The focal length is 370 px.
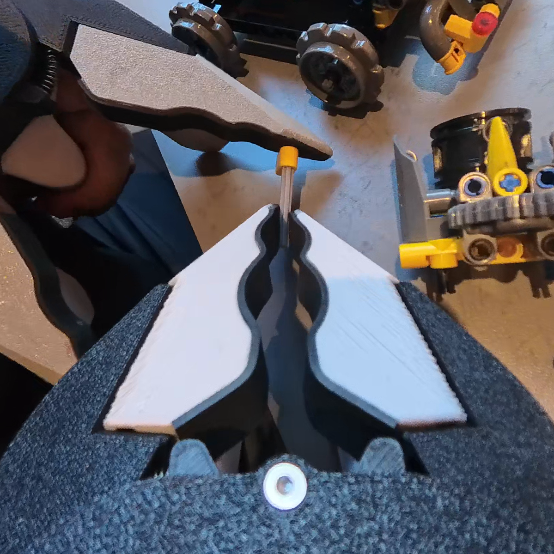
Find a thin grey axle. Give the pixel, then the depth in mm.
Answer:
(285, 198), 146 mm

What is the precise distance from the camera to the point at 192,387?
0.235 ft

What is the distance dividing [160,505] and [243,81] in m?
0.199

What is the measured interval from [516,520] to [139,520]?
5.1cm

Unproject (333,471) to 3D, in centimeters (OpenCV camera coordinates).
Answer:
(2.0, 6.4, 13.0)

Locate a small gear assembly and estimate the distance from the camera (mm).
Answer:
[512, 203], 81 mm

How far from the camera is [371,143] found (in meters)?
0.158

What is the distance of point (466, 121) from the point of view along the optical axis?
0.357ft

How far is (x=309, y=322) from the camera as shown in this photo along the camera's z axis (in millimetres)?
147

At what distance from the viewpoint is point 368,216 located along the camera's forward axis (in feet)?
0.489

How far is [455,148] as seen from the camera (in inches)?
4.57

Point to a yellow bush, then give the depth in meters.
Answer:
[286,162], 0.145 meters

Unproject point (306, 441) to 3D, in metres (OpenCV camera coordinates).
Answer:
(0.011, 0.057, 0.136)

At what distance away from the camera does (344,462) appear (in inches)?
5.02

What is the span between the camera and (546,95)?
0.135 meters

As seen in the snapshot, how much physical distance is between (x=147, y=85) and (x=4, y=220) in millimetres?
67
